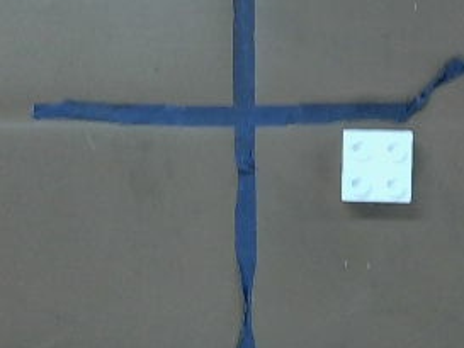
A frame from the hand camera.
What's the grasp width for the white block located at column 378, row 157, in meters? Format: JSON
Answer: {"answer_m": 0.031}
What's the z-distance of the white block located at column 378, row 157 from the camera, in meters? Format: JSON
Answer: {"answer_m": 0.355}
